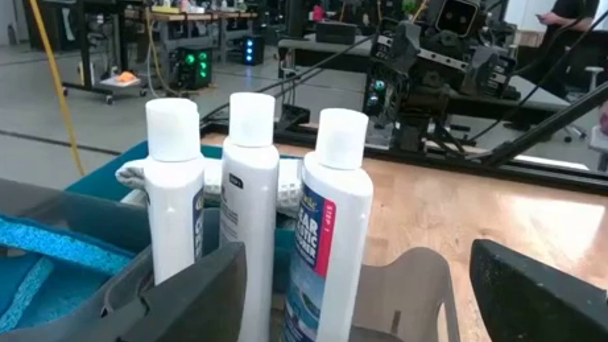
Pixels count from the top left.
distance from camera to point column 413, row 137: 73.4 centimetres
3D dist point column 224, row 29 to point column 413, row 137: 507.8 centimetres
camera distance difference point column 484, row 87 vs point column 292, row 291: 27.0 centimetres
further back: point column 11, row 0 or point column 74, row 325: point column 11, row 0
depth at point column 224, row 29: 537.5 centimetres
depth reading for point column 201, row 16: 483.8 centimetres
